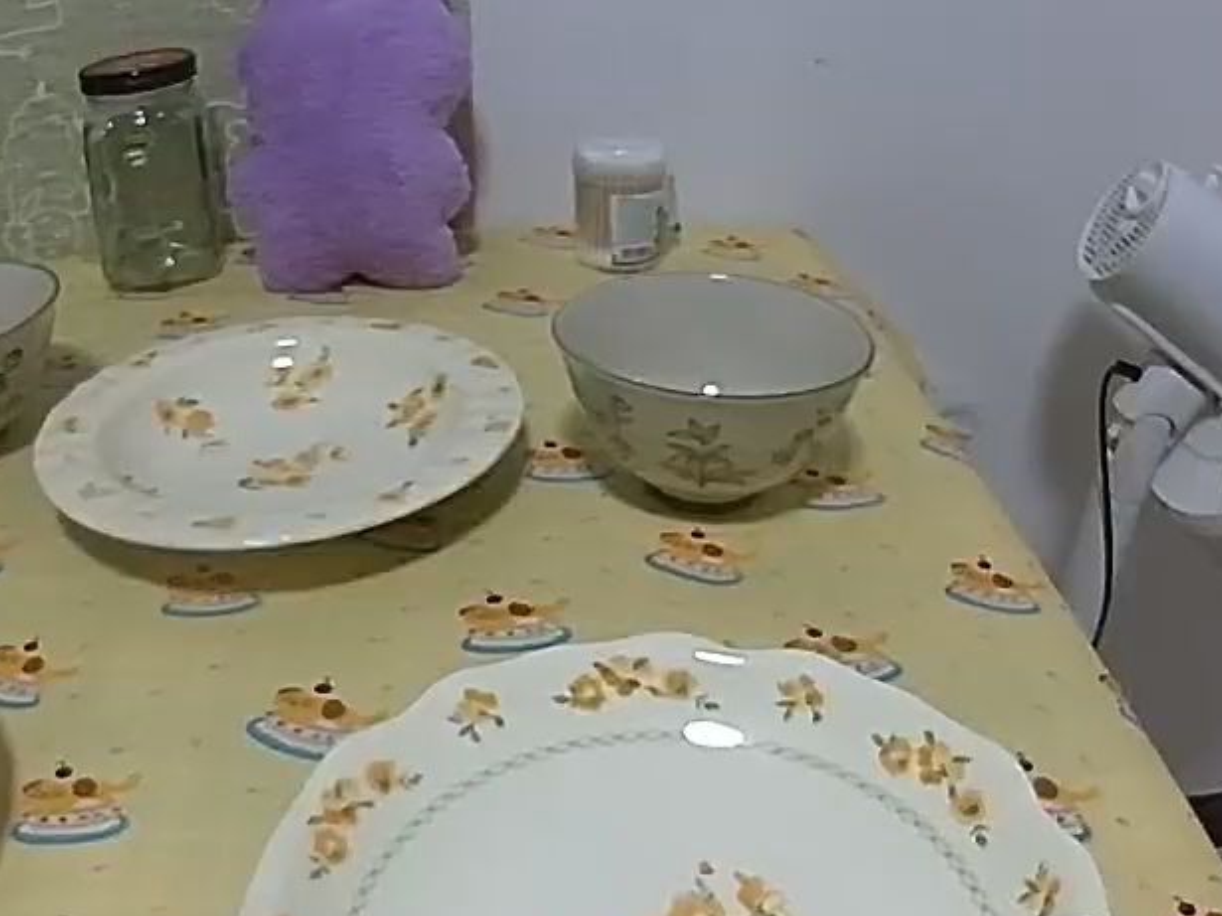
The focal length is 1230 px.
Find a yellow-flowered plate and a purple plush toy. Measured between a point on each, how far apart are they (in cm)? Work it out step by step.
Yellow-flowered plate: pixel (297, 428), depth ≈ 55.2 cm
Purple plush toy: pixel (352, 175), depth ≈ 65.8 cm
Offset across the image ≈ 15.8 cm
Depth offset = 65.8 − 55.2 = 10.6 cm
Straight-line distance = √(offset across the image² + depth offset²) = √(15.8² + 10.6²) = 19.0 cm
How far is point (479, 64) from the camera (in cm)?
73.4
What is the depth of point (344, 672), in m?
0.413
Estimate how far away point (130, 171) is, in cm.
66.7
